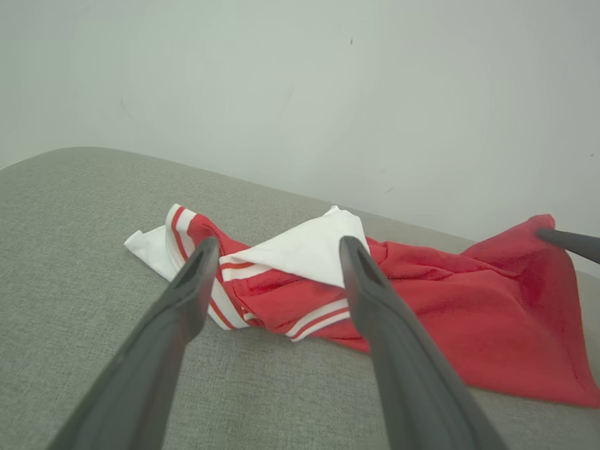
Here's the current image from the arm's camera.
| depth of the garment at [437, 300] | 29 centimeters. |
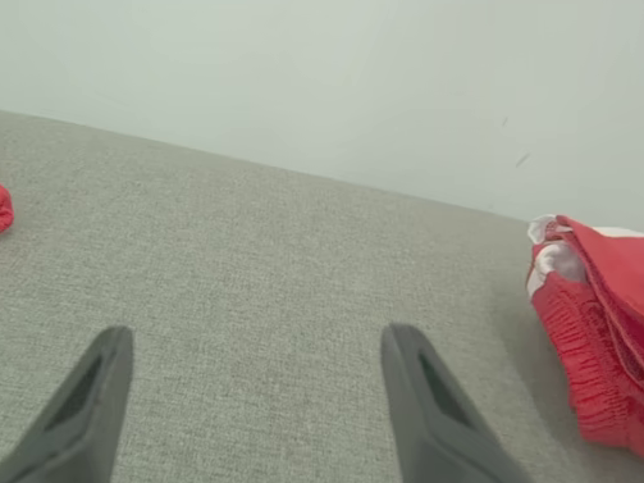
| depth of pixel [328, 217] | 42 centimeters. |
